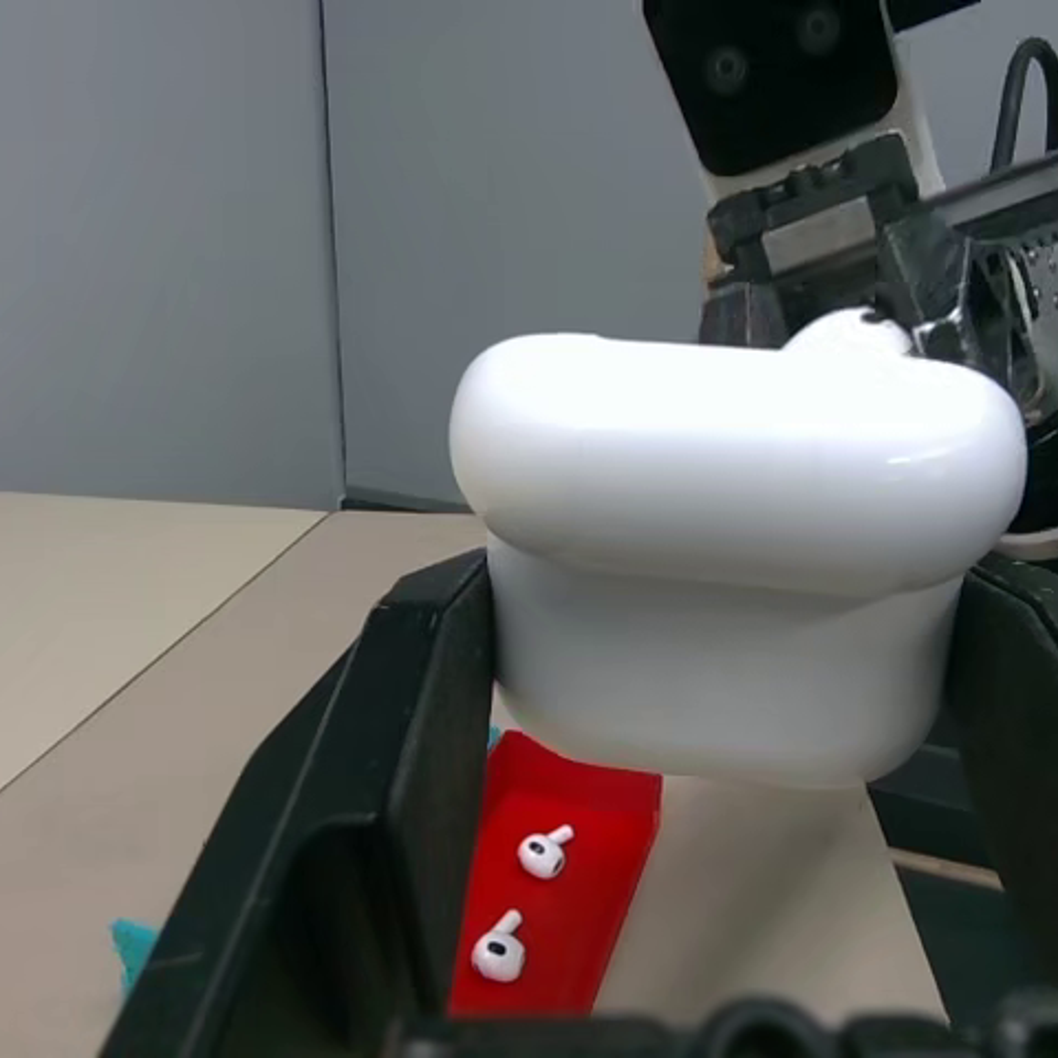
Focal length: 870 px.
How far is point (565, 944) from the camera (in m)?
0.29
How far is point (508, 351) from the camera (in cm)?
8.3
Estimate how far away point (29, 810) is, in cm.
35.9
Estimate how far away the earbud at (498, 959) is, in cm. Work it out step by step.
Physical span ≈ 1.7 cm
Opposite edges: (498, 924), (498, 981)
Span in pixels = 981 - 924 = 57 px
Depth = focal length · physical span / span in pixels = 870 · 1.7 / 57 = 25.9 cm
